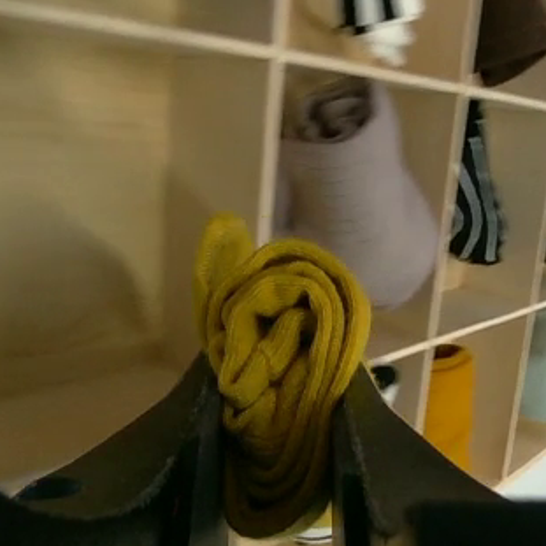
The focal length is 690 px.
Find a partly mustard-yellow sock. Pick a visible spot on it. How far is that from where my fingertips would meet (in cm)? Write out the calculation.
Where the fingertips would meet: pixel (287, 360), depth ≈ 14.9 cm
Partly mustard-yellow sock: pixel (285, 313), depth ≈ 12.6 cm
Ahead = object depth - fingertip depth = 12.6 - 14.9 = -2.3 cm
Right of the fingertips ≈ 0.0 cm
Down from the fingertips ≈ -1.1 cm
Distance = sqrt(ahead^2 + right^2 + down^2) = sqrt((-2.3)^2 + 0.0^2 + (-1.1)^2) = 2.5 cm
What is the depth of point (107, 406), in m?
0.213
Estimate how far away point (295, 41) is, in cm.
25.8
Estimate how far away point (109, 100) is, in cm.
21.0
